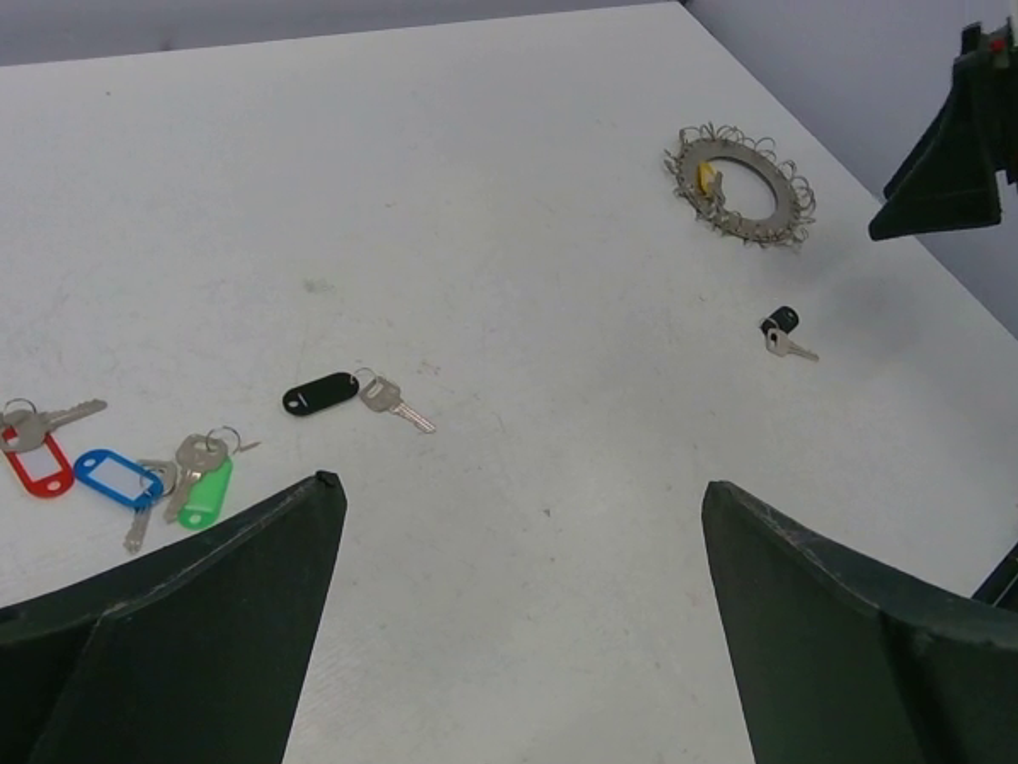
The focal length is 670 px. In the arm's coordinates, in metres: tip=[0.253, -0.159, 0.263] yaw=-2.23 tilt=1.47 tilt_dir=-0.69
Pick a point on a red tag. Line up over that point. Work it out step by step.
Red tag: at (58, 477)
Going straight down, the gripper lands at: (387, 696)
Offset right in the image ≈ -0.188 m
Offset up in the image ≈ 0.095 m
Image right, in the arm's axes = (cos(yaw), sin(yaw)) = (cos(-2.23), sin(-2.23)) = (-0.612, -0.790)
Image up, in the arm's axes = (-sin(yaw), cos(yaw)) = (0.790, -0.612)
Move = offset right × image right + offset up × image up = -0.188 × (-0.612, -0.790) + 0.095 × (0.790, -0.612) = (0.190, 0.090) m
Goal = tip + move = (0.253, -0.159) + (0.190, 0.090) = (0.443, -0.069) m
Distance to move = √(0.190² + 0.090²) = 0.210 m
Lined up to begin with (within 0.02 m)? 0.210 ≥ 0.02, so no
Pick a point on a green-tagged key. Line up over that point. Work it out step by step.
Green-tagged key: at (201, 509)
Going straight down, the gripper lands at: (387, 696)
Offset right in the image ≈ -0.114 m
Offset up in the image ≈ 0.087 m
Image right, in the arm's axes = (cos(yaw), sin(yaw)) = (cos(-2.23), sin(-2.23)) = (-0.612, -0.790)
Image up, in the arm's axes = (-sin(yaw), cos(yaw)) = (0.790, -0.612)
Move = offset right × image right + offset up × image up = -0.114 × (-0.612, -0.790) + 0.087 × (0.790, -0.612) = (0.138, 0.037) m
Goal = tip + move = (0.253, -0.159) + (0.138, 0.037) = (0.391, -0.122) m
Distance to move = √(0.138² + 0.037²) = 0.143 m
Lined up to begin with (within 0.02 m)? 0.143 ≥ 0.02, so no
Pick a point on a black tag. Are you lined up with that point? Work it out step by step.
Black tag: at (334, 390)
Going straight down, the gripper lands at: (387, 696)
Offset right in the image ≈ -0.059 m
Offset up in the image ≈ 0.176 m
Image right, in the arm's axes = (cos(yaw), sin(yaw)) = (cos(-2.23), sin(-2.23)) = (-0.612, -0.790)
Image up, in the arm's axes = (-sin(yaw), cos(yaw)) = (0.790, -0.612)
Move = offset right × image right + offset up × image up = -0.059 × (-0.612, -0.790) + 0.176 × (0.790, -0.612) = (0.175, -0.061) m
Goal = tip + move = (0.253, -0.159) + (0.175, -0.061) = (0.428, -0.220) m
Distance to move = √(0.175² + (-0.061)²) = 0.185 m
Lined up (within 0.02 m)? 0.185 ≥ 0.02, so no
